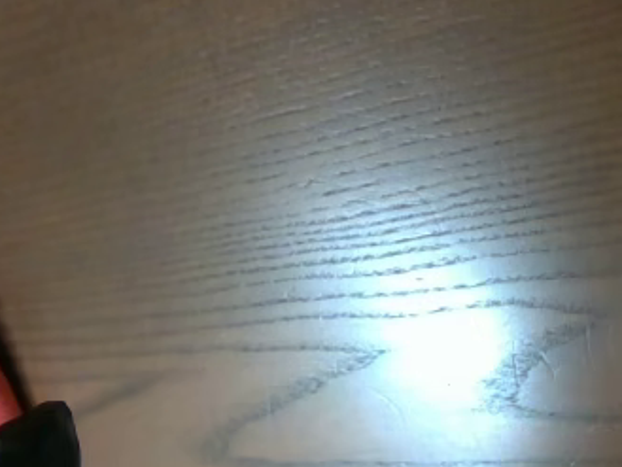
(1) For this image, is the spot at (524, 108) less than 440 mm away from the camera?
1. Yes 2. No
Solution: 1.
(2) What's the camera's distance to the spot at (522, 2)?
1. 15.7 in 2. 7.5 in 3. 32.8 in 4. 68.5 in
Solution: 2.
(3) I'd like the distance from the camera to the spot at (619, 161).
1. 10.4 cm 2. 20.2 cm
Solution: 2.
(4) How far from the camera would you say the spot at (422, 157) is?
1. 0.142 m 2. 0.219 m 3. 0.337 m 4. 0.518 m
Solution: 2.
